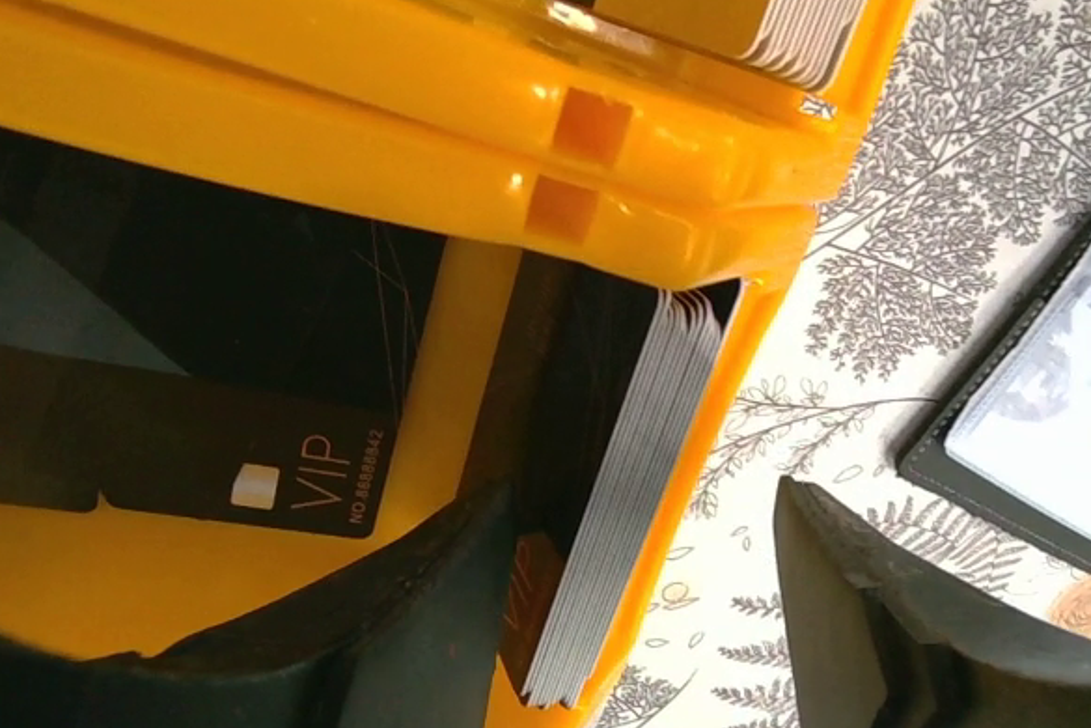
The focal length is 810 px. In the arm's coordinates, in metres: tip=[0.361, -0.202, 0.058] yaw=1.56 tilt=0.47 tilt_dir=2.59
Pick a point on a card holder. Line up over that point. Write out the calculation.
Card holder: at (929, 465)
Where the gripper would land: (602, 392)
Offset right in the picture ≈ 0.089 m
Offset up in the picture ≈ -0.032 m
Picture right, in the arm's axes = (cos(yaw), sin(yaw)) = (cos(1.56), sin(1.56)) = (0.011, 1.000)
Picture up, in the arm's axes = (-sin(yaw), cos(yaw)) = (-1.000, 0.011)
Move = offset right · picture right + offset up · picture up = 0.089 · (0.011, 1.000) + (-0.032) · (-1.000, 0.011) = (0.033, 0.089) m
New position = tip + move = (0.361, -0.202) + (0.033, 0.089) = (0.394, -0.113) m
Distance to move = √(0.033² + 0.089²) = 0.095 m
Lined up before the move (within 0.02 m)? 0.095 ≥ 0.02, so no
